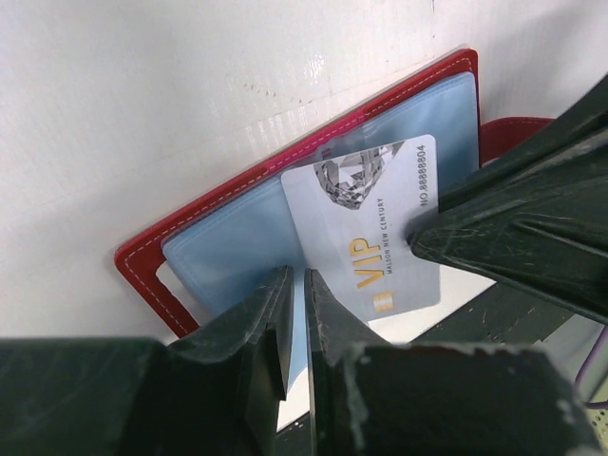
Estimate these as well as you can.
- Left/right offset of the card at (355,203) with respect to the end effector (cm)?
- 2.2 cm to the right
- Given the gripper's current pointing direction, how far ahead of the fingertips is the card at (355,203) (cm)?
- 1.4 cm
